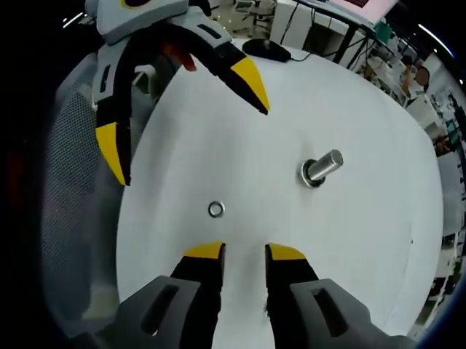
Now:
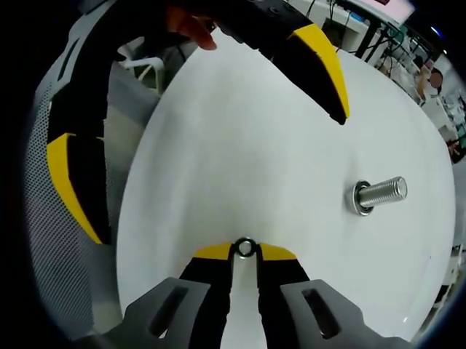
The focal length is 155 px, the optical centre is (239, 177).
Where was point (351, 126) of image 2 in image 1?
[307, 121]
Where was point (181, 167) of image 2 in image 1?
[172, 155]
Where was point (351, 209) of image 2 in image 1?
[303, 184]
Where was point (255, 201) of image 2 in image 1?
[223, 176]
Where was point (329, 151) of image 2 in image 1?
[284, 140]
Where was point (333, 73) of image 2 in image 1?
[252, 86]
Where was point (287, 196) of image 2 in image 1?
[247, 173]
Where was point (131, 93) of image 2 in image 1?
[134, 101]
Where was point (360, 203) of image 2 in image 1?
[310, 178]
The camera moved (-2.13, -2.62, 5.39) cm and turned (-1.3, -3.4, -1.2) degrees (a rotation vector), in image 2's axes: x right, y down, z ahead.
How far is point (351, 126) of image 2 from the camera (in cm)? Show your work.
Match in image 1: (307, 121)
Lens distortion: too large to triangulate
Estimated depth ≈ 15.3 cm
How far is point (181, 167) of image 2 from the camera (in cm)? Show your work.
Match in image 1: (172, 155)
Lens distortion: too large to triangulate
Estimated depth ≈ 14.0 cm
